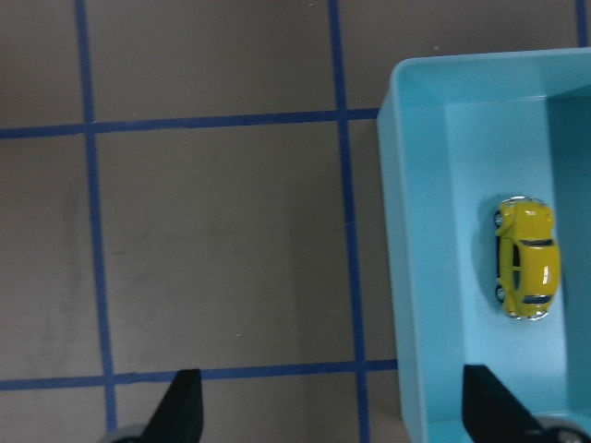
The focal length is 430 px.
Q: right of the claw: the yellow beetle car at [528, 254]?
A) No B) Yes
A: B)
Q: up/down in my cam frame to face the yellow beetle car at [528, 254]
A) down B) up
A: B)
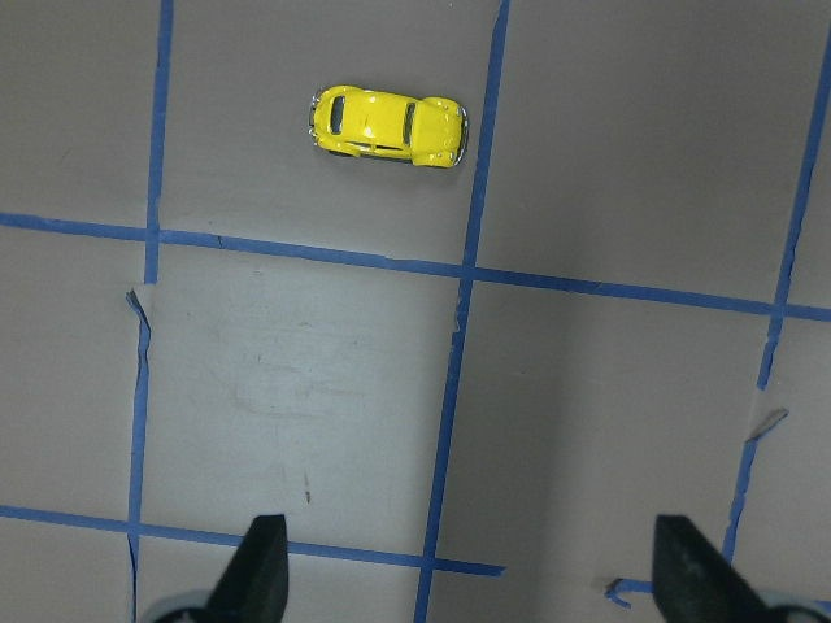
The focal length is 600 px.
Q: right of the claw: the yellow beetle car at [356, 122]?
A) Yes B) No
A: B)
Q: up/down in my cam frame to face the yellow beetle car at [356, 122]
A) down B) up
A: B)
